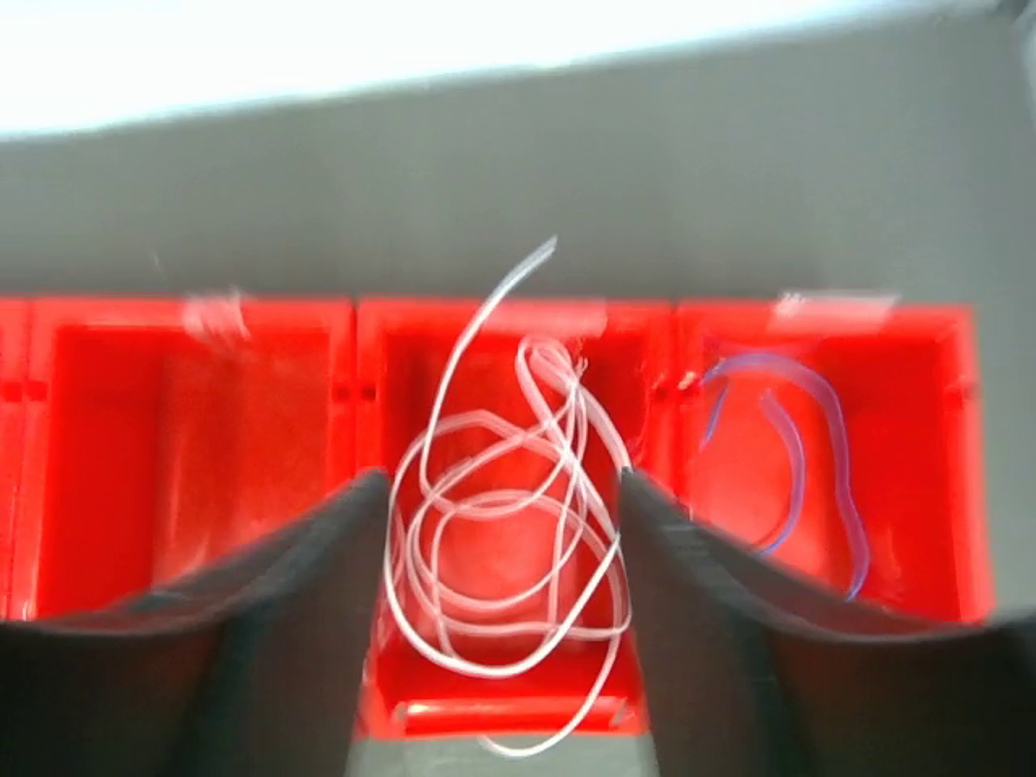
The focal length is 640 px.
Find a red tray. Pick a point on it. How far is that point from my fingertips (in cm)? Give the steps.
Where the fingertips would meet: at (501, 480), depth ≈ 14.9 cm
Red tray: at (900, 373), depth ≈ 27.2 cm
Ahead = object depth − fingertip depth = 27.2 − 14.9 = 12.3 cm
Right of the fingertips ≈ 16.9 cm
Down from the fingertips ≈ -2.9 cm
Distance = √(ahead² + right² + down²) = √(12.3² + 16.9² + (-2.9)²) = 21.1 cm
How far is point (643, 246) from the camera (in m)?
0.328
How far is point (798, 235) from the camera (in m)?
0.333
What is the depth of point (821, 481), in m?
0.316
